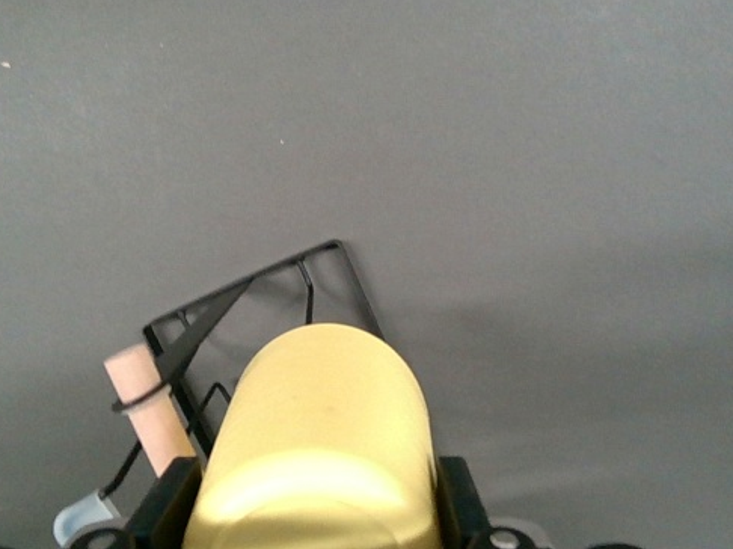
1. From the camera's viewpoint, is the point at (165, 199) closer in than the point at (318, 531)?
no
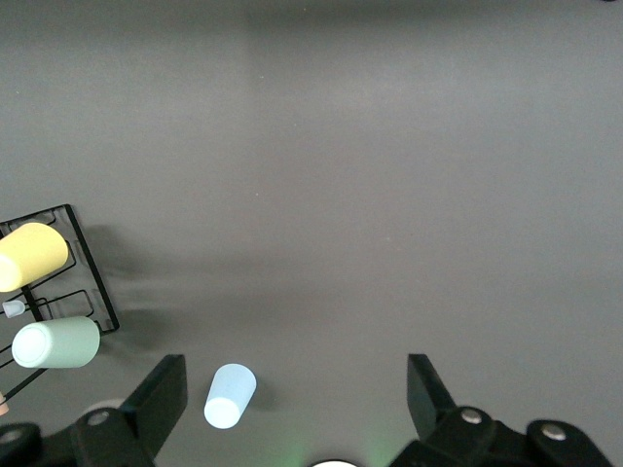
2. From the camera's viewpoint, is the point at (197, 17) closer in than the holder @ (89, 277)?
yes
